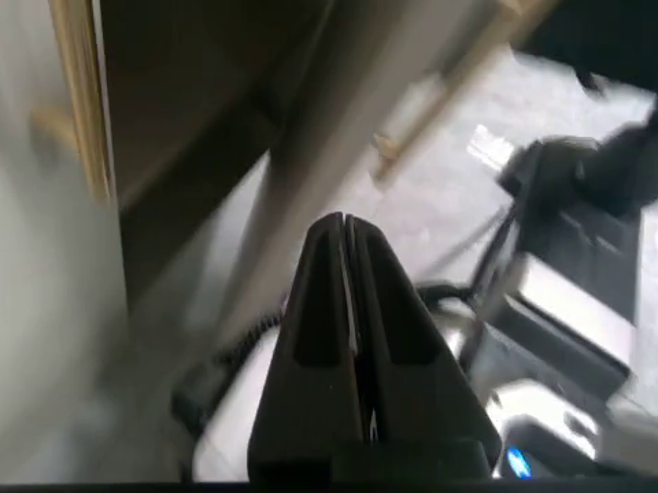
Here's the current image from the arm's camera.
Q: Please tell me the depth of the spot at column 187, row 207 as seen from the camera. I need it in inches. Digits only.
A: 26.6
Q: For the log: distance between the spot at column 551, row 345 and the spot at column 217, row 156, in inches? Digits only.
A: 21.5
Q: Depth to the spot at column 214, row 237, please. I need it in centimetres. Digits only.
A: 77.4
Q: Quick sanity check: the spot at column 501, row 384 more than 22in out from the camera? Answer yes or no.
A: no
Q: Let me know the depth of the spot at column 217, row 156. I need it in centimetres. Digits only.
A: 72.0
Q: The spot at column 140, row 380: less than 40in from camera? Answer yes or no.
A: yes
